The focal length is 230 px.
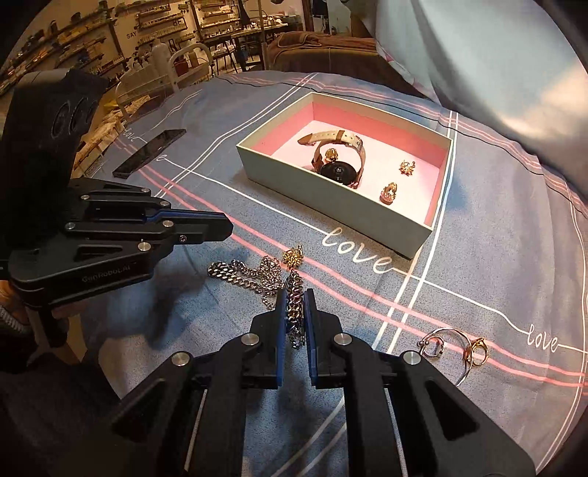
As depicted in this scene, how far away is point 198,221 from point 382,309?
156 mm

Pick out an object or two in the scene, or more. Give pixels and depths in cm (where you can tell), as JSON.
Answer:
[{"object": "gold charm", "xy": [293, 255], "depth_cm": 19.4}, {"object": "silver chain", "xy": [257, 276]}]

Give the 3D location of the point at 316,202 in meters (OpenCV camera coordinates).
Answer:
(0.022, -0.033, 0.212)

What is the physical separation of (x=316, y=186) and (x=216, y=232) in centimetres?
9.4

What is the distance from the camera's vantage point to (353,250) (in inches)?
7.73

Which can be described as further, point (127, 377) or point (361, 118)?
point (361, 118)

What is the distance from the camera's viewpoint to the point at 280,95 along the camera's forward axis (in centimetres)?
38.4

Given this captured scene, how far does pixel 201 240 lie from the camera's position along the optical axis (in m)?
0.138

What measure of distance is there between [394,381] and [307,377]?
0.100 meters

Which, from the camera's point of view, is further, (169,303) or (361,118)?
(361,118)

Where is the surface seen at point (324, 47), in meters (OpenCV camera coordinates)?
(0.160, -0.972, 0.844)

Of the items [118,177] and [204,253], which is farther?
[118,177]

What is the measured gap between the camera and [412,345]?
147mm

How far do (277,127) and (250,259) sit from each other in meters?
0.165

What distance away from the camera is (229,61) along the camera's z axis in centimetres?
308.7

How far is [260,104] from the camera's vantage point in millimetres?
378

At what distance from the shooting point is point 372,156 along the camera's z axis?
0.258 m

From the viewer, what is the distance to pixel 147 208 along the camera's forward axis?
0.435 feet
